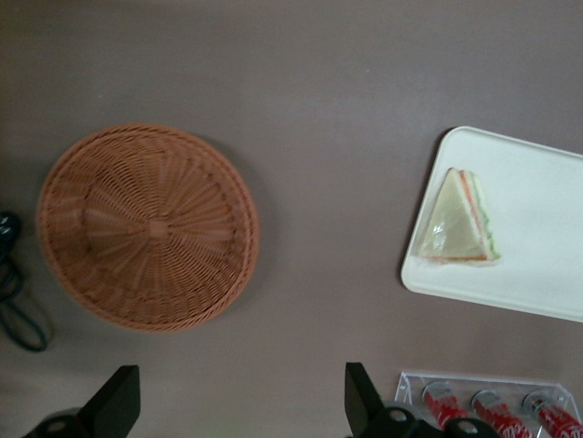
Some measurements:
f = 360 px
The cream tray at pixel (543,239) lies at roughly 58.3 centimetres from the camera.
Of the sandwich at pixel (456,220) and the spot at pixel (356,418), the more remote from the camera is the sandwich at pixel (456,220).
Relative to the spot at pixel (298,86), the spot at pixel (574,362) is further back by 13.5 centimetres.
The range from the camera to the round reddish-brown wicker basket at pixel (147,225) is 52.7 centimetres.
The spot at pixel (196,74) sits 49.7 centimetres from the camera.
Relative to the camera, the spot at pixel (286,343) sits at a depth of 60.2 centimetres.
